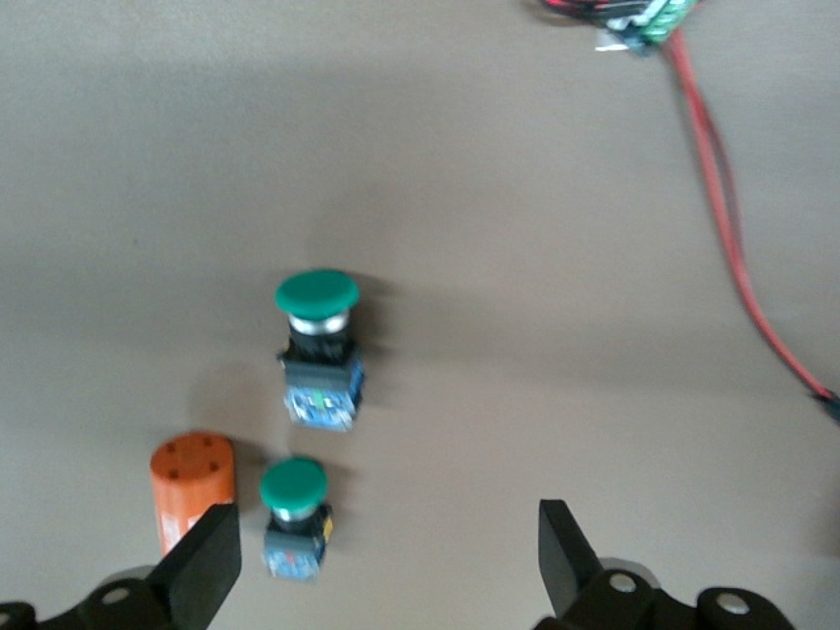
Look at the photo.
1. Sorting the green cap at pixel (293,486) and the green button at pixel (313,295) by pixel row counted from the top, smallest first, which ends up first in the list: the green button at pixel (313,295) or the green cap at pixel (293,486)?
The green button
2. Treating the picture as a map oriented with south at the top, which is further south: the green button at pixel (313,295) or the orange cylinder at pixel (190,466)?
The green button
3. With pixel columns counted from the left edge, is the orange cylinder at pixel (190,466)'s column minus the centre column positive or negative?
Negative
